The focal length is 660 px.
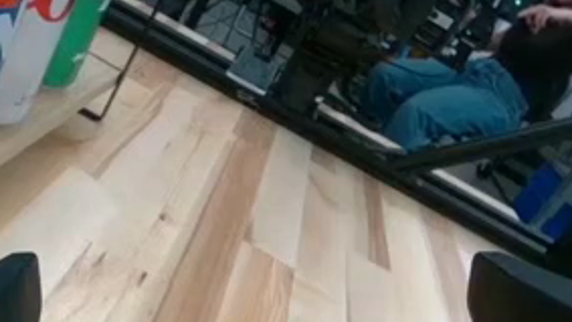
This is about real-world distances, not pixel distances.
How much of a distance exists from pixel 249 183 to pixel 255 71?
0.797 feet

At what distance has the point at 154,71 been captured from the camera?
74.4 cm

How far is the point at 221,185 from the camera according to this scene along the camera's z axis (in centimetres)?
57.7

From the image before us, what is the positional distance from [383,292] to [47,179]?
0.294 metres

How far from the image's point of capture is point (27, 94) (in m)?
0.362

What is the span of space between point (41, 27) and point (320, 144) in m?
0.503

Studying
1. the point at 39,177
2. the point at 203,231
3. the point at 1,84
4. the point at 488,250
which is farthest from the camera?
the point at 488,250

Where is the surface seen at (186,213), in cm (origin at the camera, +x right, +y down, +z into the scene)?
(-7.8, 4.1, 50.2)

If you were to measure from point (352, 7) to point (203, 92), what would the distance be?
227 millimetres

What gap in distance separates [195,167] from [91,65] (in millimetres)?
128

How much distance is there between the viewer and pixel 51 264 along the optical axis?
372mm

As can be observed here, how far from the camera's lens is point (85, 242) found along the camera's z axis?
405mm

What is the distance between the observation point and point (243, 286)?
0.461m

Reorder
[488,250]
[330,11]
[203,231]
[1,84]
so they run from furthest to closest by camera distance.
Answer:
[488,250], [330,11], [203,231], [1,84]

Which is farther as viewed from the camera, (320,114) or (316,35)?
(320,114)

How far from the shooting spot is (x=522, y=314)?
3.85 inches

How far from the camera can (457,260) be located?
2.399 feet

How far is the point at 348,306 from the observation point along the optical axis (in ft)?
1.686

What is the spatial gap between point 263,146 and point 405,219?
17.8cm

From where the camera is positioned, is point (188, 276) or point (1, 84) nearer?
point (1, 84)

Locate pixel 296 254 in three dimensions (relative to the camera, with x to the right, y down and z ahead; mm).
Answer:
(6, 76, 542)

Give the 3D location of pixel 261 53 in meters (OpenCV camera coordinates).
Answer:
(-0.034, -0.137, 0.842)
